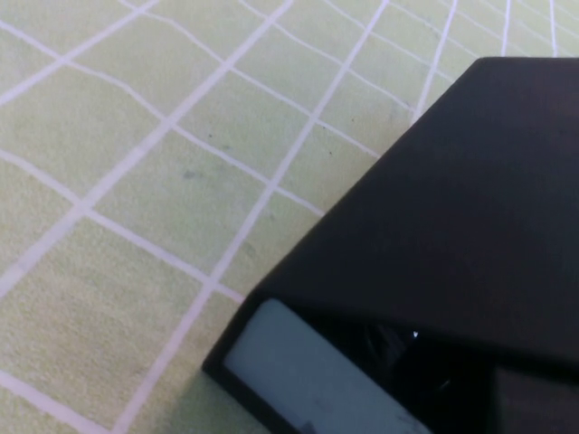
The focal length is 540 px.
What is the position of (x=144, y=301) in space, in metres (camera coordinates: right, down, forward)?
(-0.036, 0.019, 0.138)

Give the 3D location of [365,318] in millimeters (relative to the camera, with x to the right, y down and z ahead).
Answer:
(14, 17, 100)

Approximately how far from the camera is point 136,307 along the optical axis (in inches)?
5.36

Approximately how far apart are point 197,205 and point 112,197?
2.5 cm

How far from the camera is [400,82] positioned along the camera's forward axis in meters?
0.262

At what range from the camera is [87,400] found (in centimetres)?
12.0

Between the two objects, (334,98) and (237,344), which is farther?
(334,98)

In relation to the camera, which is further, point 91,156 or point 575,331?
point 91,156

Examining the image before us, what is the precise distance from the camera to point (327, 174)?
199 millimetres

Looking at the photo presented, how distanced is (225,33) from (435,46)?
0.437ft

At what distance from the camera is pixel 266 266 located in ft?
0.530

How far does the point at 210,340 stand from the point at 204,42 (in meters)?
0.128

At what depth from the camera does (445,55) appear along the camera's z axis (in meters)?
0.300

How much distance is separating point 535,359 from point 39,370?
9.8 centimetres

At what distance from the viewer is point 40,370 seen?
119 mm

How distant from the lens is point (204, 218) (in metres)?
0.162

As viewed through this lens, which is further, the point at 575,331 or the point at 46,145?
the point at 46,145

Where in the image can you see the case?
(453, 200)
